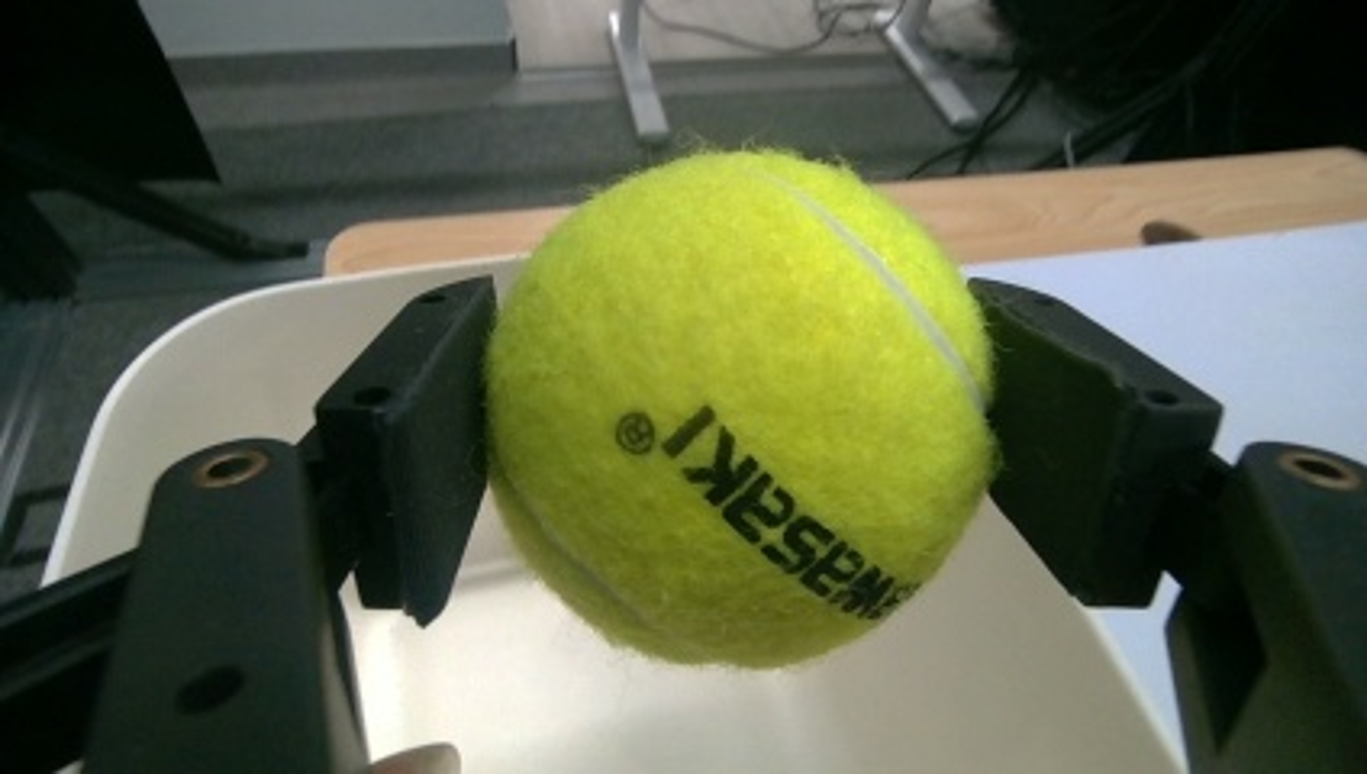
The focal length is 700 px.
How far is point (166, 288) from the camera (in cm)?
122.9
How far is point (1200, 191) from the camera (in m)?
0.527
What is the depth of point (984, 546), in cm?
16.1
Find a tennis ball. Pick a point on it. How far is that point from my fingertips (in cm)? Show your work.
Where the fingertips would meet: at (714, 356), depth ~ 10.8 cm
Tennis ball: at (736, 366), depth ~ 8.1 cm
Ahead = object depth - fingertip depth = 8.1 - 10.8 = -2.7 cm
Right of the fingertips ~ 0.1 cm
Down from the fingertips ~ 0.2 cm
Straight-line distance = sqrt(ahead**2 + right**2 + down**2) = sqrt((-2.7)**2 + 0.1**2 + 0.2**2) = 2.7 cm
